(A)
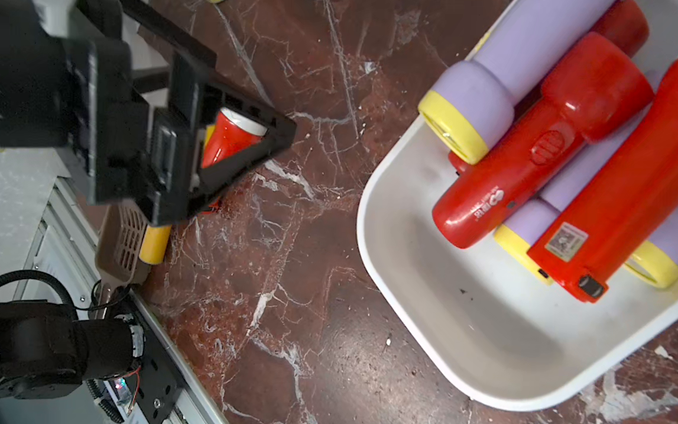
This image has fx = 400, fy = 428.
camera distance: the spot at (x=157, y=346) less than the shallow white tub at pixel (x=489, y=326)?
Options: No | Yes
No
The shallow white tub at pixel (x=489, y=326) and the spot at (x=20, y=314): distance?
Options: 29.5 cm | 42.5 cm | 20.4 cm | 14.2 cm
42.5 cm
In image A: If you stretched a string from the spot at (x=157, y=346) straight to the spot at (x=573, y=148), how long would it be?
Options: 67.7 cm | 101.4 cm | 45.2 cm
45.2 cm
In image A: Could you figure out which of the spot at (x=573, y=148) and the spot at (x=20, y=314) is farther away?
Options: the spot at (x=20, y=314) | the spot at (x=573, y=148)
the spot at (x=20, y=314)
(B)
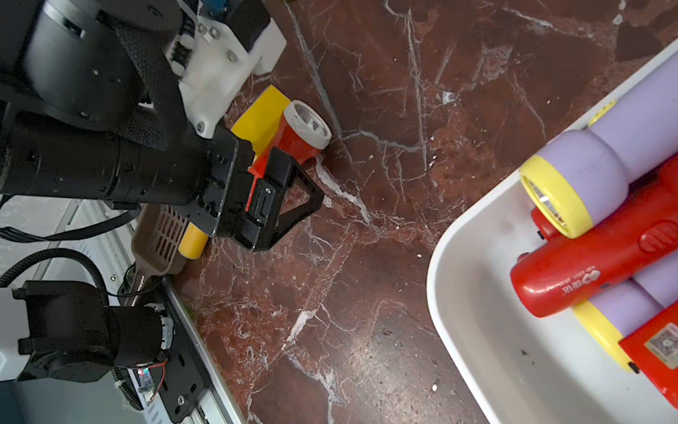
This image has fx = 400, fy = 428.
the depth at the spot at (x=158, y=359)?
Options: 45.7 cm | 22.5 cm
45.7 cm
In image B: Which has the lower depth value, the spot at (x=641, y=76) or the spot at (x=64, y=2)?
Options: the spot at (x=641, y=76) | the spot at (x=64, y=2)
the spot at (x=64, y=2)
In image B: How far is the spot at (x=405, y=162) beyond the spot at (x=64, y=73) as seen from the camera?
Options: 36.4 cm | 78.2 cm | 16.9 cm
16.9 cm
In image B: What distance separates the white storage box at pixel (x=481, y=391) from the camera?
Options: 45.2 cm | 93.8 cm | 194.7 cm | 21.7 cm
21.7 cm
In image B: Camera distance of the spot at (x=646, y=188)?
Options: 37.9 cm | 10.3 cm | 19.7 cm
19.7 cm
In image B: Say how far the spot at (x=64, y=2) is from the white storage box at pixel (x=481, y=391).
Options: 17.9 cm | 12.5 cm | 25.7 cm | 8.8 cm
25.7 cm
